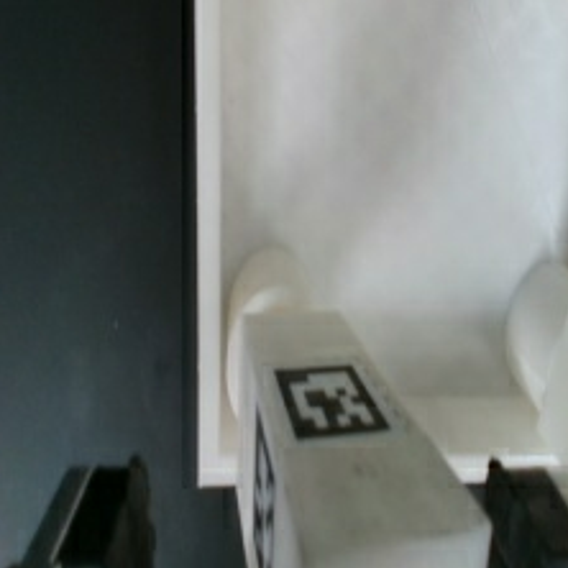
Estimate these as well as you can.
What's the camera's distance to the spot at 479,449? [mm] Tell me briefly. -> Roughly 150 mm from the viewpoint.
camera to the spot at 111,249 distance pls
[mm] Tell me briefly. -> Somewhere near 152 mm.
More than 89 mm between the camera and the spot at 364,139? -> Yep.
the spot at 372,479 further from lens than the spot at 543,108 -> Nope.
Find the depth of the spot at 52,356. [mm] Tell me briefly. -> Roughly 158 mm from the viewpoint.
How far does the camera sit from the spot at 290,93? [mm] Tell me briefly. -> About 143 mm.
